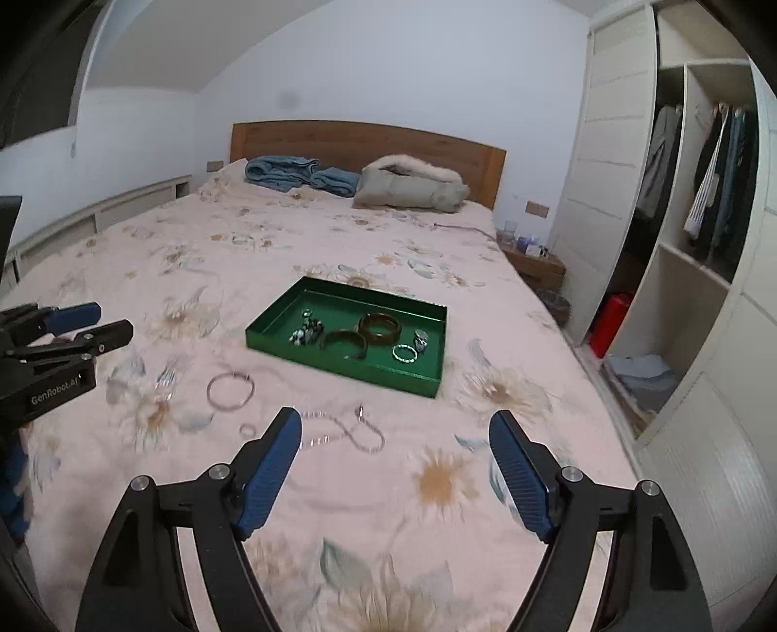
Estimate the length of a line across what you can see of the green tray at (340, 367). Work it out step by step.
True span: about 31.3 cm
Edge pixels: (263, 312), (444, 353)
Apparent span = sqrt((444 - 263)^2 + (353 - 312)^2) = 186 px
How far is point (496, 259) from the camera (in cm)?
104.7
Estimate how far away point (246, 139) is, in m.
1.59
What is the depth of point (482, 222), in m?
1.40
